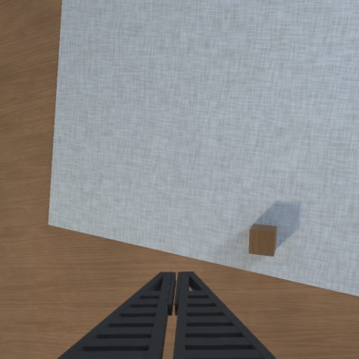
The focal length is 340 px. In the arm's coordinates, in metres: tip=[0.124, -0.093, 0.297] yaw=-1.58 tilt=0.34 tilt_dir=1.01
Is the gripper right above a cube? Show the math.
Cube: pixel (262, 240)
Going straight down, the gripper lands at: (255, 196)
Gap right in the picture ~ 0.009 m
Gap up in the picture ~ -0.038 m
Picture right, in the arm's axes = (cos(yaw), sin(yaw)) = (cos(-1.58), sin(-1.58)) = (-0.009, -1.000)
Picture up, in the arm's axes = (-sin(yaw), cos(yaw)) = (1.000, -0.009)
Move = gap right * picture right + gap up * picture up = 0.009 * (-0.009, -1.000) + (-0.038) * (1.000, -0.009) = (-0.038, -0.009) m
Goal = tip + move = (0.124, -0.093) + (-0.038, -0.009) = (0.086, -0.102) m
Distance to move = sqrt((-0.038)**2 + (-0.009)**2) = 0.039 m
Lined up (within 0.02 m)? 0.039 >= 0.02, so no
